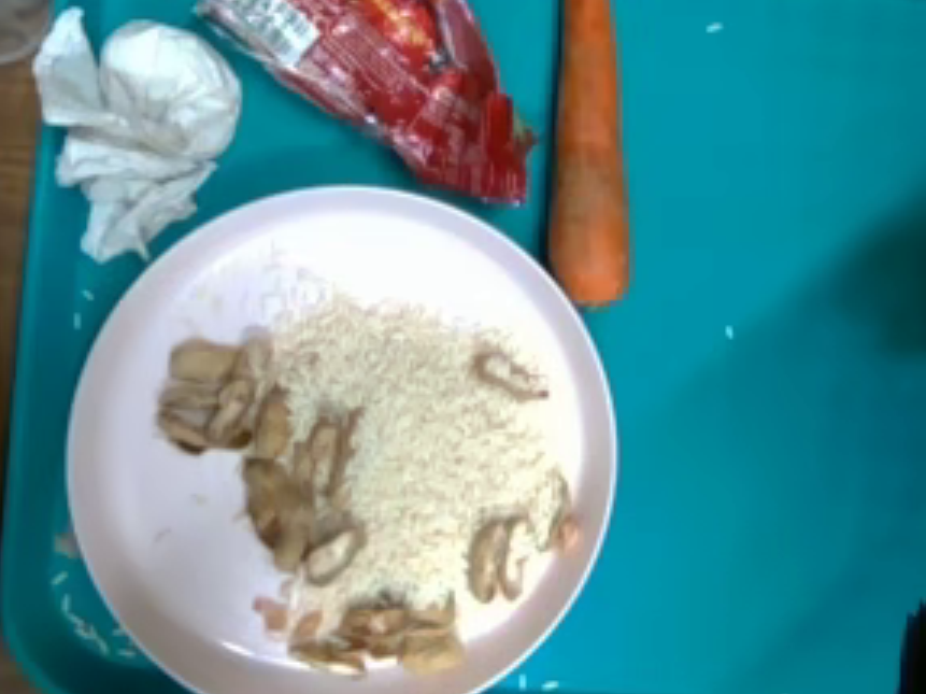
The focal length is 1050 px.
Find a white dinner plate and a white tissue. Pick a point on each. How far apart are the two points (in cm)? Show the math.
White dinner plate: pixel (379, 246), depth ≈ 36.4 cm
White tissue: pixel (140, 111), depth ≈ 33.2 cm
Difference in the image plane ≈ 8.6 cm
Depth difference = 36.4 - 33.2 = 3.2 cm
Straight-line distance = √(difference in the image plane² + depth difference²) = √(8.6² + 3.2²) = 9.2 cm
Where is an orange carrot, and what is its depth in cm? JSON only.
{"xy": [585, 217], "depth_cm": 35.6}
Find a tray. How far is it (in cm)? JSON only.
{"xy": [859, 66], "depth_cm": 39.2}
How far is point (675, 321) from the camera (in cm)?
38.6
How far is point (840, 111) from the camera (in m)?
0.392
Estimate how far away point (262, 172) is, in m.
0.369
